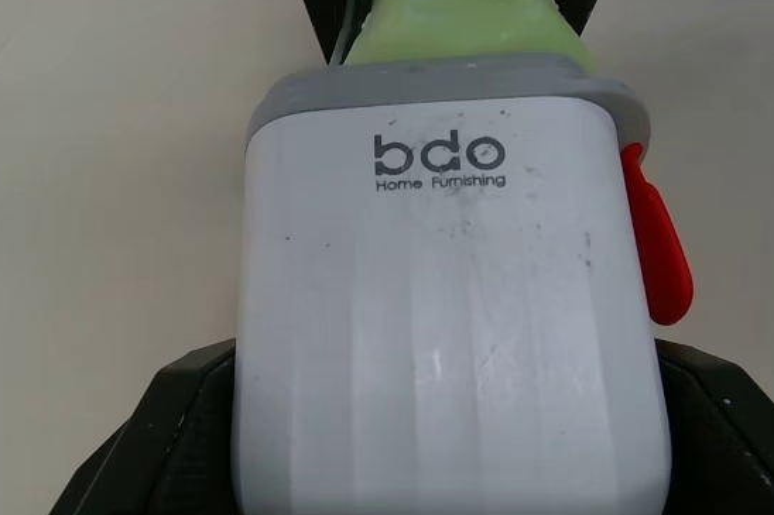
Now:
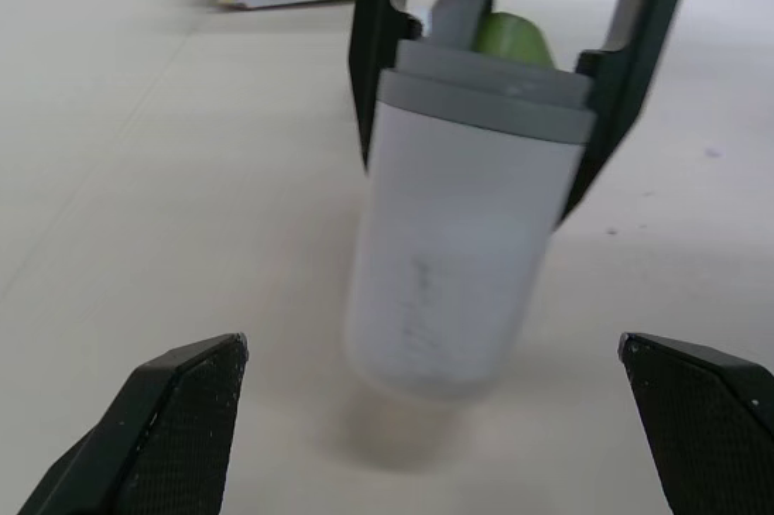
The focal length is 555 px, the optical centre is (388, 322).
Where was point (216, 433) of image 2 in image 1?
on the gripper
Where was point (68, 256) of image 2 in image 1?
[47, 52]
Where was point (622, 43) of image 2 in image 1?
moved
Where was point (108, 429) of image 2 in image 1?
on the gripper
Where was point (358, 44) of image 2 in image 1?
moved
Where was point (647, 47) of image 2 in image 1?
moved
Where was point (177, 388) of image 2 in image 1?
on the gripper
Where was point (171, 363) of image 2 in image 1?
on the gripper
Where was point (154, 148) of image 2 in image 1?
out of view
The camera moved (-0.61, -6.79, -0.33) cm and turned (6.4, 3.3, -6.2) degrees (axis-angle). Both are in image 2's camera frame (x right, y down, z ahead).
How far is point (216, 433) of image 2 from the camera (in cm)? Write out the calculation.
Match in image 1: it moves with the camera, so can't triangulate
Depth by eye: about 8.6 cm
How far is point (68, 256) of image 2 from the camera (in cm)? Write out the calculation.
Match in image 1: (47, 52)
Lens distortion: small
With the camera's turn undone = (47, 52) rotated by (-6.4, -3.3, 6.2) degrees = (48, 81)
Parallax in y = 81 - 256 = -175 px
Pixels from centre = 81 - 322 = -241 px
Depth = (focal length * move down - pixels from centre * move ahead) / parallax = (555 * (-6.79) - (-241) * (-0.33)) / (-175) = (-3768.45 - 79.53) / (-175) = -3847.98 / (-175) = 22.0 cm
